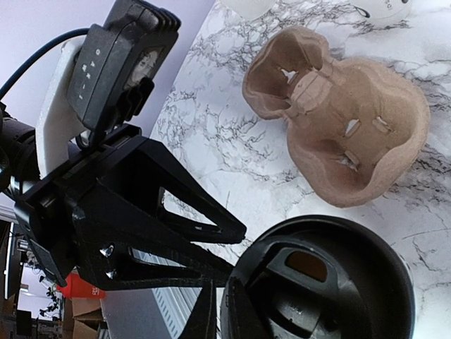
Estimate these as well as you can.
How far is it from the fingertips to the brown pulp cup carrier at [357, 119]?
0.182 m.
